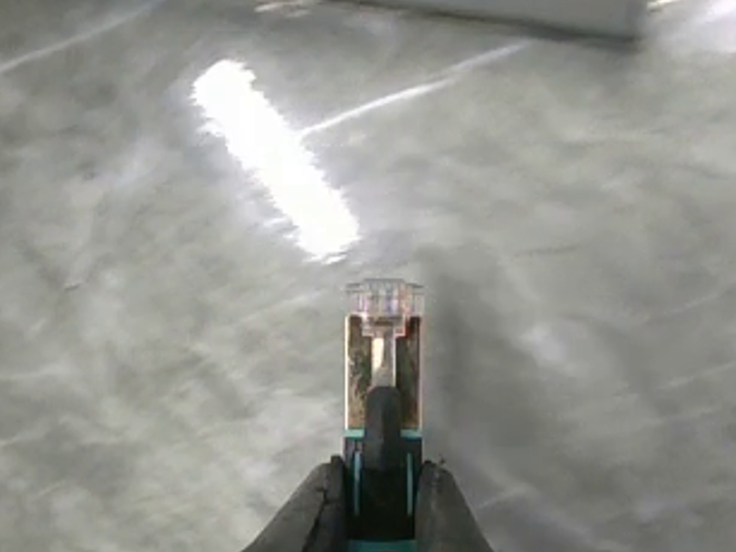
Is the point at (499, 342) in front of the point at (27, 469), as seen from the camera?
yes
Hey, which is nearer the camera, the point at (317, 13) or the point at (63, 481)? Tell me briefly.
The point at (317, 13) is closest.
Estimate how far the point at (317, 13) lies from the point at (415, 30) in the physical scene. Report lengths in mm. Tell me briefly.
The distance is about 17 millimetres.
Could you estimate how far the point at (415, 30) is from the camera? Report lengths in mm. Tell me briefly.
The point at (415, 30) sits about 159 millimetres away.
